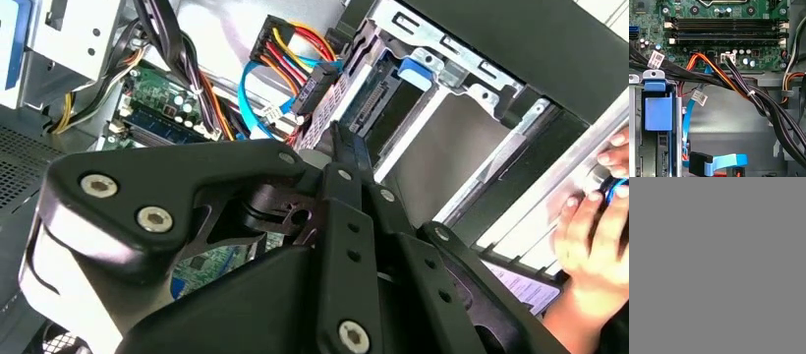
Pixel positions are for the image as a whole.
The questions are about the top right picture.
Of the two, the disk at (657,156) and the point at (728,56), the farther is the point at (728,56).
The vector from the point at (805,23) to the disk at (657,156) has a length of 264 millimeters.
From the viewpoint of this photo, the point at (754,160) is 378 millimeters away.
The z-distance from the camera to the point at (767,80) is 369 millimeters.
